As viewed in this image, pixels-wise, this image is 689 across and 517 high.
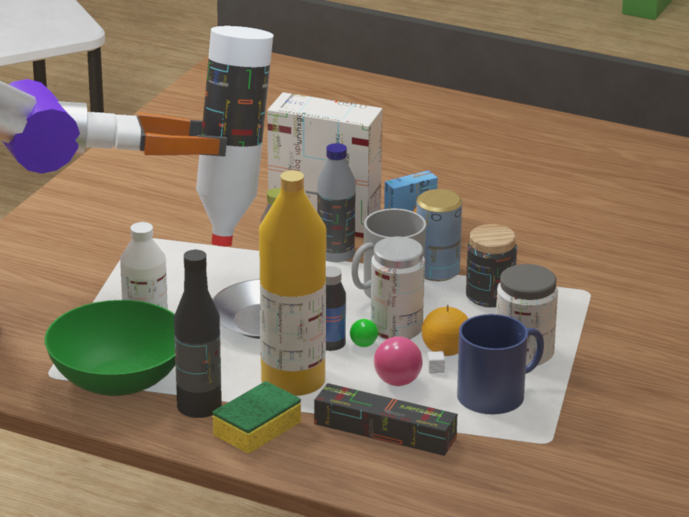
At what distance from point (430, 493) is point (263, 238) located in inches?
15.68

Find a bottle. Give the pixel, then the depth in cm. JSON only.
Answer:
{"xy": [143, 268], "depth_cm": 310.1}

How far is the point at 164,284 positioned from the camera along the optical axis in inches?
123.46

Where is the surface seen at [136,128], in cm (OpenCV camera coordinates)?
(-29.2, -18.2, 315.7)

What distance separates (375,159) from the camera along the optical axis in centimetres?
337.4

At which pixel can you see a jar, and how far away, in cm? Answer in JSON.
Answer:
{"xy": [397, 287], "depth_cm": 310.2}

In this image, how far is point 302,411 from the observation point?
2.998 m

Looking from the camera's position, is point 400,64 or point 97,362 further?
point 400,64

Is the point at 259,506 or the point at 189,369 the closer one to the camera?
the point at 189,369

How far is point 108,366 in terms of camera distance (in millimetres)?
3083

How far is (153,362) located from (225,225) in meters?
0.259

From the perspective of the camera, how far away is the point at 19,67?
548.8 cm

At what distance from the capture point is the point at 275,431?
2.935m

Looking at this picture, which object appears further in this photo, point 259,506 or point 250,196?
point 259,506

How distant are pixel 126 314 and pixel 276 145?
0.414 m

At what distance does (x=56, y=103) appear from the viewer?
10.313ft

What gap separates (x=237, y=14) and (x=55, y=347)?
1.105 m

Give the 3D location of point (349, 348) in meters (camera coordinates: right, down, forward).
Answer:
(0.007, 0.125, 3.135)

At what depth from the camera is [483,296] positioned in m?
3.220
